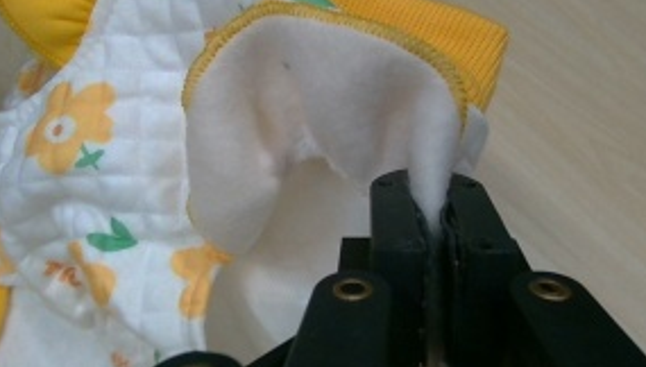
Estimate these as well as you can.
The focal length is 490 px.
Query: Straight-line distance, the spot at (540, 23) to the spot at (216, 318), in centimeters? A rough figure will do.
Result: 23cm
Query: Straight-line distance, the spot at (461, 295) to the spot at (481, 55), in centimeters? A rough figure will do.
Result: 5cm
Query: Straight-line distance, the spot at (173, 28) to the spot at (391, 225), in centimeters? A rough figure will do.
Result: 10cm
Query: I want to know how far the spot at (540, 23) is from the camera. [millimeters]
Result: 270mm
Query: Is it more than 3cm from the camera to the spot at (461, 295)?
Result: Yes
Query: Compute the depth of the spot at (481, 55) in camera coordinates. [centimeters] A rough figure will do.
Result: 10cm
